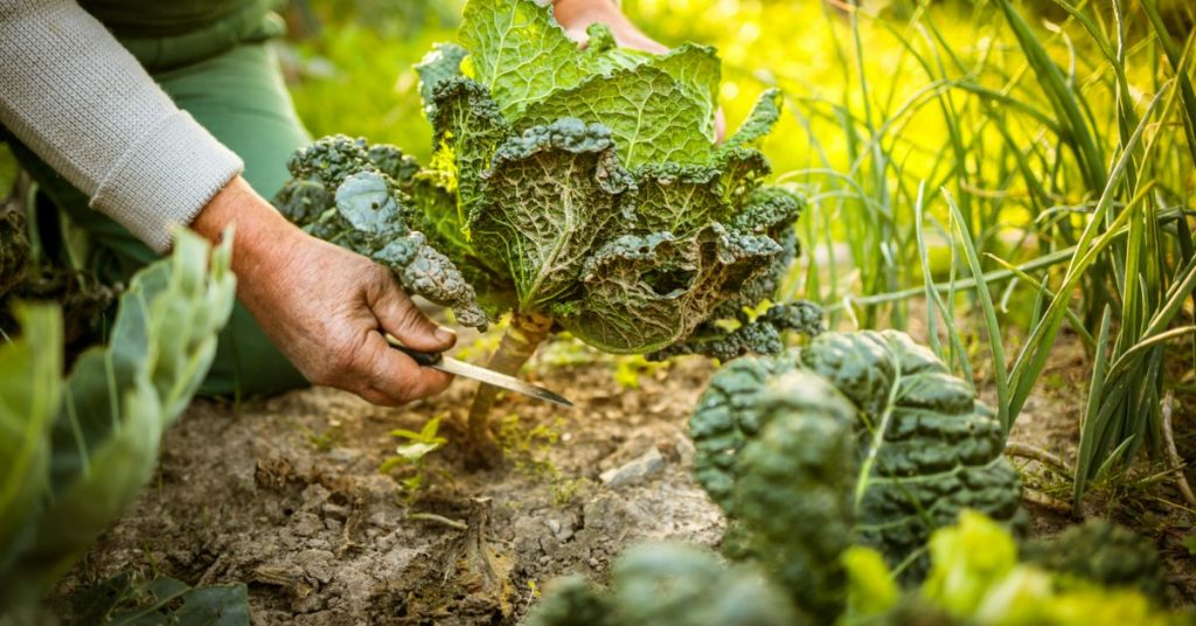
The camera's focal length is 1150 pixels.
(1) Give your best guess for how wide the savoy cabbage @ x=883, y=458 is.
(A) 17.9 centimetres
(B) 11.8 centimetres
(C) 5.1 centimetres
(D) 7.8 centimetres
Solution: A
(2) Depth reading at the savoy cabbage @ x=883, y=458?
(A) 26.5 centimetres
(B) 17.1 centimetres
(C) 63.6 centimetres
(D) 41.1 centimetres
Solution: C
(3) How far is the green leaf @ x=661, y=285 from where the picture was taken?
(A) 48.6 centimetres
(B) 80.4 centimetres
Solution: B
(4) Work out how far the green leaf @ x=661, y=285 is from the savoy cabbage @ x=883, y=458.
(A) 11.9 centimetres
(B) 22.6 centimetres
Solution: B
